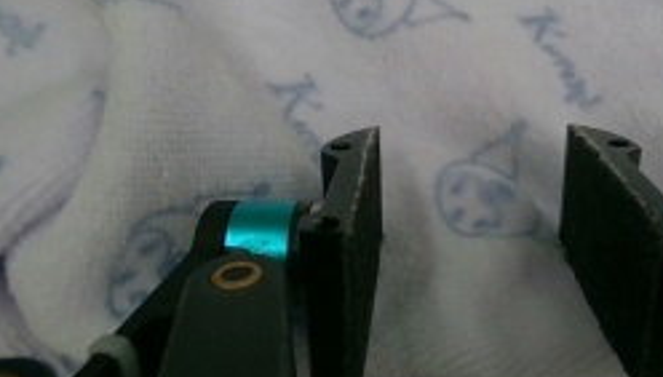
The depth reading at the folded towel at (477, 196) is 4.7 inches.
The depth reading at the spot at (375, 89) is 5.3 inches.
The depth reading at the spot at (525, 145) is 4.8 inches.
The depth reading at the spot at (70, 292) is 4.4 inches.
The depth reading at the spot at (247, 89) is 5.4 inches.
